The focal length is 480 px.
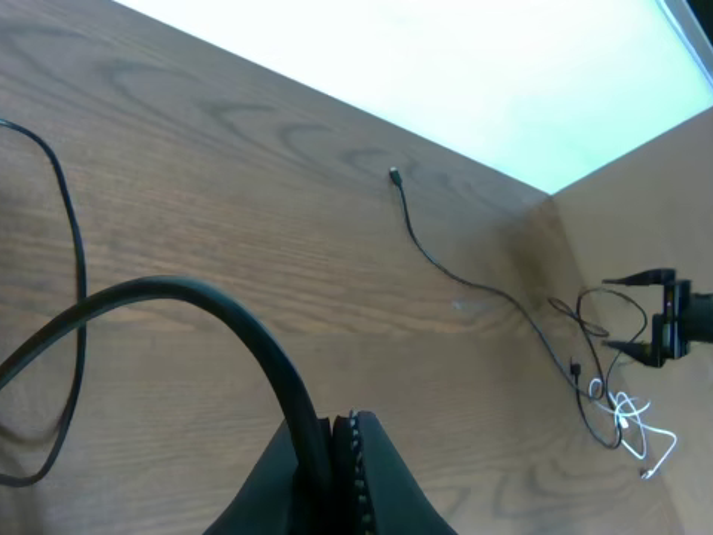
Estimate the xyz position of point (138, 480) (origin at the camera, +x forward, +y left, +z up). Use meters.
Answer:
(0.326, 0.152, -0.148)

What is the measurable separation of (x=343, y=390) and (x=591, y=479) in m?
0.508

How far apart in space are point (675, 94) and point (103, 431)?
1044mm

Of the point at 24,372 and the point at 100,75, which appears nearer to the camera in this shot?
the point at 24,372

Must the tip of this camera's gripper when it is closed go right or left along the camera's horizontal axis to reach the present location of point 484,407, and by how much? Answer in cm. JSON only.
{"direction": "right", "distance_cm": 17.3}

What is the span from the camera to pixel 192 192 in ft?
1.495

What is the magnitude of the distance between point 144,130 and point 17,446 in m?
0.290

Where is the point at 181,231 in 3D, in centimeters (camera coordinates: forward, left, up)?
(43.1, 15.9, 3.3)

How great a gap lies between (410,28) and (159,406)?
53.1 centimetres

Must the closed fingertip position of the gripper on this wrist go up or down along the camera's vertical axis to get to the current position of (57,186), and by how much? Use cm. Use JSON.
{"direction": "up", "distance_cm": 9.8}

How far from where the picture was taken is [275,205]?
527 mm

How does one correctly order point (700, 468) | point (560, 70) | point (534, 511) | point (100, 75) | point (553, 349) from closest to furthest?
1. point (100, 75)
2. point (534, 511)
3. point (560, 70)
4. point (553, 349)
5. point (700, 468)

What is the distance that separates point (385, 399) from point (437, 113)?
1.592 feet

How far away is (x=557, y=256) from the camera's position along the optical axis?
3.421 ft

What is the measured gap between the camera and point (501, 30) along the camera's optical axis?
65.7 cm

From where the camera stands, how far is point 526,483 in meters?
0.636

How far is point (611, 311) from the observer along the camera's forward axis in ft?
3.431

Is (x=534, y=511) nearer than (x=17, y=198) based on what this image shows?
No

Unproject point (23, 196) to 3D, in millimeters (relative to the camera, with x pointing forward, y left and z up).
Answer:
(347, 250, 53)

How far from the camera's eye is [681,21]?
2.394 ft

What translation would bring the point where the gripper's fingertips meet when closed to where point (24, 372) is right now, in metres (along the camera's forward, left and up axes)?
(0.209, 0.213, -0.035)

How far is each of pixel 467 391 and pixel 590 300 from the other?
572mm

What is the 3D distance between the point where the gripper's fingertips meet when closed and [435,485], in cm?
48.2

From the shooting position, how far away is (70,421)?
1.023ft

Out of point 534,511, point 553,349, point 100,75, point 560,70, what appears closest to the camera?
point 100,75

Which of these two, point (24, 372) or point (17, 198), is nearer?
point (24, 372)

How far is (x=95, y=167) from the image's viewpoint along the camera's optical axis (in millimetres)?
397
